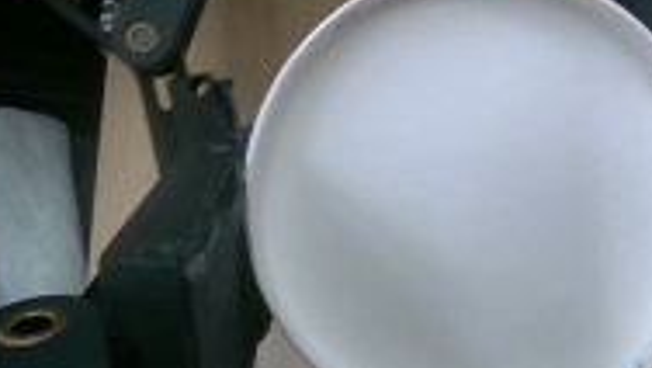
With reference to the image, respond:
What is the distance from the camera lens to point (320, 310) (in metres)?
0.084

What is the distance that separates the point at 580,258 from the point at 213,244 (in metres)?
0.039

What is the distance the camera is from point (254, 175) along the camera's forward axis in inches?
3.35

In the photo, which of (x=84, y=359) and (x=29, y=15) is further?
(x=29, y=15)

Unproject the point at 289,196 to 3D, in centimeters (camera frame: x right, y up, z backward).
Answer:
(-0.4, -0.1, -8.5)

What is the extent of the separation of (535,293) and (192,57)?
9.89 inches

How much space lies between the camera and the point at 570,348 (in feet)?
0.261

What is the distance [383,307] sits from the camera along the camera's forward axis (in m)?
0.083

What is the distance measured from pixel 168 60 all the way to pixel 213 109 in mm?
11

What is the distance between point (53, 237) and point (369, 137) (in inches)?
10.40

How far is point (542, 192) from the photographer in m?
0.081

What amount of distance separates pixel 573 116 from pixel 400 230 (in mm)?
23

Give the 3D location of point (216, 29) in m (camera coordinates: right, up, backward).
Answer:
(-0.044, 0.064, -0.314)

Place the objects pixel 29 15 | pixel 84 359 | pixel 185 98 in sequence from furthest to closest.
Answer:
pixel 29 15 → pixel 185 98 → pixel 84 359

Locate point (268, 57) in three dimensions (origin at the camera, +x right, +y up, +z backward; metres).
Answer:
(-0.021, 0.049, -0.295)

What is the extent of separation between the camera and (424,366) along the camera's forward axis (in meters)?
0.082

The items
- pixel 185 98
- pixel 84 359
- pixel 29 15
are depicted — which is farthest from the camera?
pixel 29 15

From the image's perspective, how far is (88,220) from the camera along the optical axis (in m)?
0.347

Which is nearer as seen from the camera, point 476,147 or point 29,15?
point 476,147

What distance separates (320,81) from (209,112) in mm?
48

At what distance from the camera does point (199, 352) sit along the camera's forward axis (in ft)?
0.239

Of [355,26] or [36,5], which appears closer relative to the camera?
[355,26]

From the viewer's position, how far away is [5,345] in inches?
2.75
